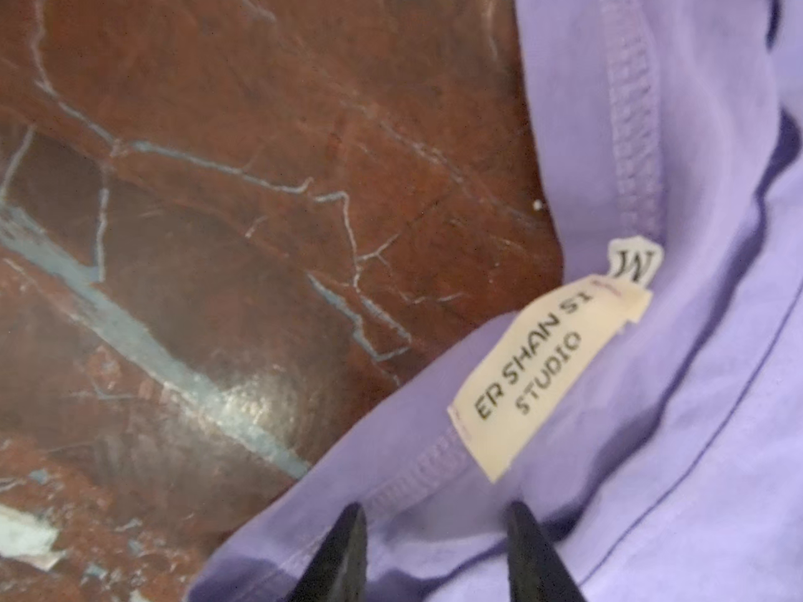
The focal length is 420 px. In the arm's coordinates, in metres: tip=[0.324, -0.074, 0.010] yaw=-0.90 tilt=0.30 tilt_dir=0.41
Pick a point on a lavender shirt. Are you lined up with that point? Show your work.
Lavender shirt: pixel (775, 475)
Going straight down, the gripper lands at: (430, 529)
Offset right in the image ~ 0.079 m
Offset up in the image ~ 0.010 m
Image right, in the arm's axes = (cos(yaw), sin(yaw)) = (cos(-0.90), sin(-0.90)) = (0.622, -0.783)
Image up, in the arm's axes = (-sin(yaw), cos(yaw)) = (0.783, 0.622)
Move = offset right * image right + offset up * image up = 0.079 * (0.622, -0.783) + 0.010 * (0.783, 0.622) = (0.057, -0.056) m
Goal = tip + move = (0.324, -0.074) + (0.057, -0.056) = (0.381, -0.130) m
Length of the move = sqrt(0.057**2 + (-0.056)**2) = 0.080 m
Lined up (within 0.02 m)? 0.080 >= 0.02, so no
